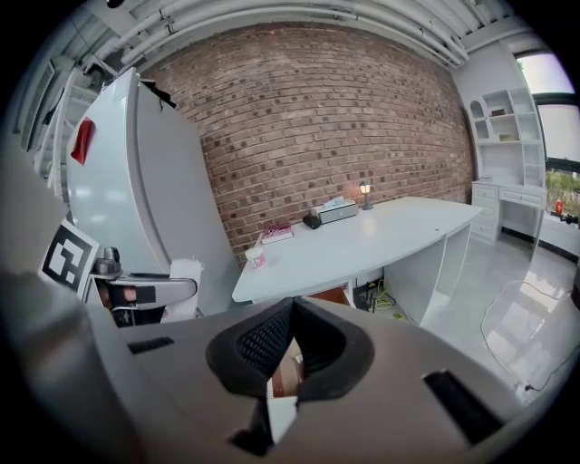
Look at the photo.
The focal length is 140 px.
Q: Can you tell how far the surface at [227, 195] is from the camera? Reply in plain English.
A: Estimated at 0.794 metres.
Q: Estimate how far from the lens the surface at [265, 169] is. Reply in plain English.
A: It's roughly 0.784 metres from the lens.
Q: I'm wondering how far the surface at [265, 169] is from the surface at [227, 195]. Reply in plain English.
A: About 0.283 metres.
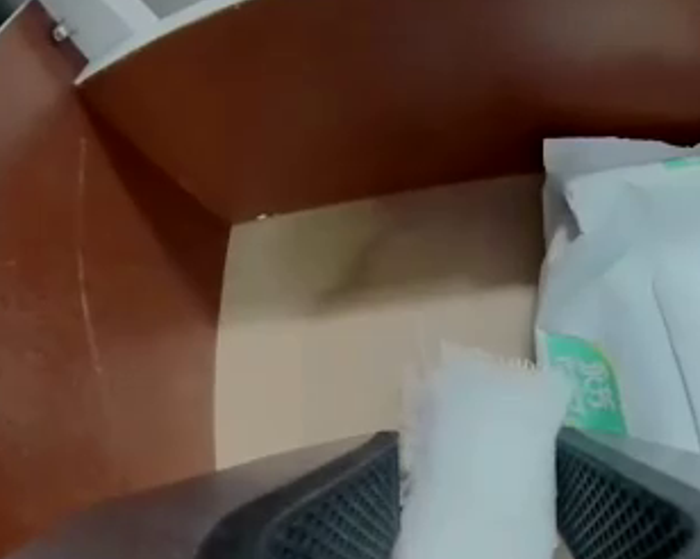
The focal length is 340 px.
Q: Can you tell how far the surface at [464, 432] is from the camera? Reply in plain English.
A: Estimated at 0.084 metres.
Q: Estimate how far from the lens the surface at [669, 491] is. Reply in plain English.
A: It's roughly 0.038 metres from the lens.
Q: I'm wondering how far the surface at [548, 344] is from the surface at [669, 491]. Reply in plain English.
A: About 0.060 metres.
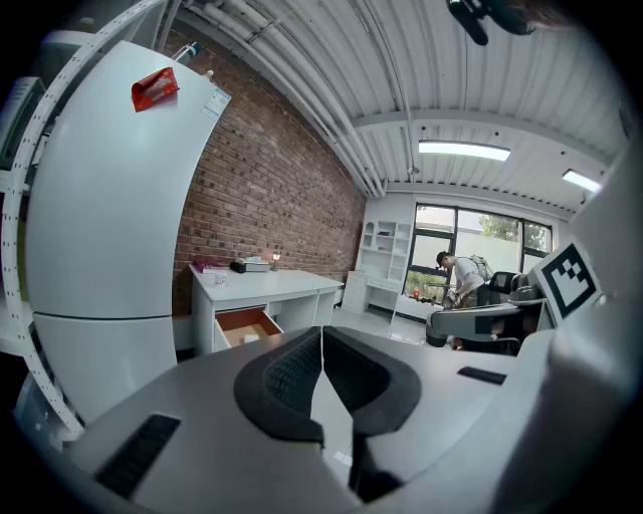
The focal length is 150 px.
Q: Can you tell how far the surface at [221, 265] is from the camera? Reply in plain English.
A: Estimated at 1.043 metres.
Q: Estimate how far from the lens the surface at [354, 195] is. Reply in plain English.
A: It's roughly 2.829 metres from the lens.
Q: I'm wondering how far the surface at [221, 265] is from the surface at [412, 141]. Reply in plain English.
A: About 2.951 metres.
